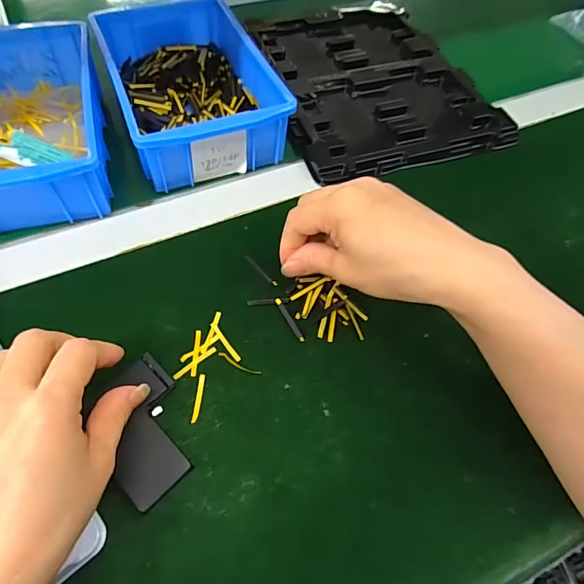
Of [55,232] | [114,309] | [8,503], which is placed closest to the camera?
[8,503]

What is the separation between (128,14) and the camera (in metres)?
0.40

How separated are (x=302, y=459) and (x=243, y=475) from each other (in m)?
0.04

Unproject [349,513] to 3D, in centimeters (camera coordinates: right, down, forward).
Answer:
(3.3, 12.8, 24.1)

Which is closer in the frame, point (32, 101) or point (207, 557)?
point (207, 557)

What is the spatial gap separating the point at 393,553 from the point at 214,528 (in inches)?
3.96

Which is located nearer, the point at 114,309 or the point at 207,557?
the point at 207,557

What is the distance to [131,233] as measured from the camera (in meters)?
0.34

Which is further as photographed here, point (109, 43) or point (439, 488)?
point (109, 43)

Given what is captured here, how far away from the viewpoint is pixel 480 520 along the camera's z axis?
247 mm

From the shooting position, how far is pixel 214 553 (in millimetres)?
226

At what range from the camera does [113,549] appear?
0.22m

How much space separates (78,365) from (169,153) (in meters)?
0.19

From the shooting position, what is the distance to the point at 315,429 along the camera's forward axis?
264 millimetres

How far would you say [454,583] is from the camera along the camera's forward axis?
0.750 feet

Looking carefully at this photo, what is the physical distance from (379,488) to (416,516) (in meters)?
0.03

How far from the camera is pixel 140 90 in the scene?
0.39 meters

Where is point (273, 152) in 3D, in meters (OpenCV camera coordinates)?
(-0.017, -0.127, 0.377)

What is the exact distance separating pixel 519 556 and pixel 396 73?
45.3cm

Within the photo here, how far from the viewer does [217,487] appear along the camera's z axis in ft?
0.80

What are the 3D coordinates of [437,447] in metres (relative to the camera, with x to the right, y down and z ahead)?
(0.091, 0.098, 0.267)

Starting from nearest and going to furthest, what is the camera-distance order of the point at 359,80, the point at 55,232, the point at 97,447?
the point at 97,447
the point at 55,232
the point at 359,80

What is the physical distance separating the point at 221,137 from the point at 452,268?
0.22m
